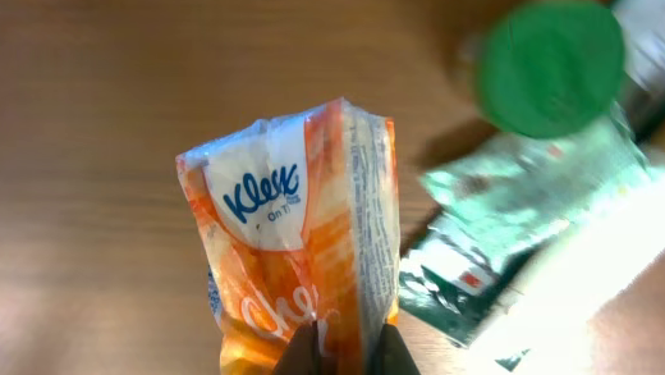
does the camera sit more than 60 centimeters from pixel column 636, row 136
no
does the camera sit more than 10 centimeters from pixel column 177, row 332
yes
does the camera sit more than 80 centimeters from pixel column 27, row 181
no
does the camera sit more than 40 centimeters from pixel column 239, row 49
no
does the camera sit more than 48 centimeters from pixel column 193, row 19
no
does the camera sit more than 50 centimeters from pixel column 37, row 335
no
